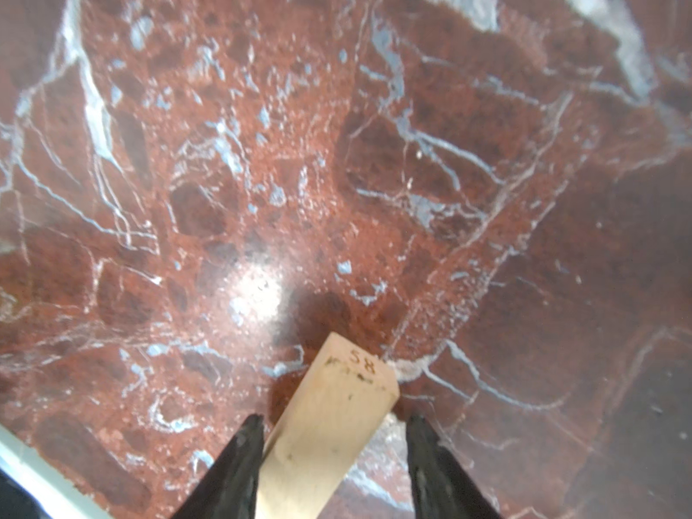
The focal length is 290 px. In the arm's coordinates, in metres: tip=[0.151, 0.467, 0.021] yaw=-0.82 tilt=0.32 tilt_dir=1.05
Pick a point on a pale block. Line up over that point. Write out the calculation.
Pale block: pixel (327, 427)
Where the gripper would land: (327, 428)
Error right in the picture ~ 0.000 m
Error up in the picture ~ 0.009 m
Picture right, in the arm's axes = (cos(yaw), sin(yaw)) = (cos(-0.82), sin(-0.82)) = (0.682, -0.731)
Picture up, in the arm's axes = (-sin(yaw), cos(yaw)) = (0.731, 0.682)
Move = error right * picture right + error up * picture up = 0.000 * (0.682, -0.731) + 0.009 * (0.731, 0.682) = (0.007, 0.006) m
Target = tip + move = (0.151, 0.467) + (0.007, 0.006) = (0.158, 0.473) m
Distance to move = sqrt(0.007**2 + 0.006**2) = 0.009 m
Lined up before moving (within 0.02 m)? 0.009 < 0.02, so yes
